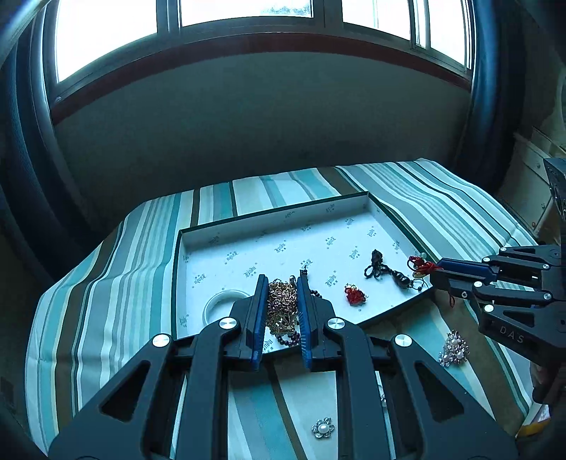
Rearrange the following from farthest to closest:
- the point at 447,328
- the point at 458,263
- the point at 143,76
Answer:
the point at 143,76 > the point at 447,328 > the point at 458,263

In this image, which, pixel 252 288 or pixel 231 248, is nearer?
pixel 252 288

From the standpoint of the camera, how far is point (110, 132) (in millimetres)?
493

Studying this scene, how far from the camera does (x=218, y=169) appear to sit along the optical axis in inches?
28.10

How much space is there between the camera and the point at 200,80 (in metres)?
0.51

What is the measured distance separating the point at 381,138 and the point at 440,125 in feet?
1.45

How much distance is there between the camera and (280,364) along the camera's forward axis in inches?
7.79

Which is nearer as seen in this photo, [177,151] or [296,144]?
[177,151]

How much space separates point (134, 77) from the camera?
0.42 meters

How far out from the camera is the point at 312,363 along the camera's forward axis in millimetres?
66

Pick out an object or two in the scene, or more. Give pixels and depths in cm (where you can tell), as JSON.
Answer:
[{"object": "black cord pendant", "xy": [386, 271]}, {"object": "dark bead string", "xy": [317, 294]}, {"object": "green bead", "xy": [422, 256]}, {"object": "gold chain", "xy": [282, 308]}, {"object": "small red charm", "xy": [354, 295], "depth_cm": 24.6}, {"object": "shallow white-lined box", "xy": [269, 212], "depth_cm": 34.1}]

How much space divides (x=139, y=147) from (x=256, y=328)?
74.2cm

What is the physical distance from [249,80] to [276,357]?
0.69 meters

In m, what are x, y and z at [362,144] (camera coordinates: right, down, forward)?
(0.326, -0.348, 0.804)

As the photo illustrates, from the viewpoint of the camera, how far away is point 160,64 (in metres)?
0.42

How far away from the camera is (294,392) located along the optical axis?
17.3 cm

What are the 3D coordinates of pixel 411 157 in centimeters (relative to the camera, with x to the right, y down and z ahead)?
(64.9, -36.1, 91.5)

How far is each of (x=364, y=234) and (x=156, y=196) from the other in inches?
27.98
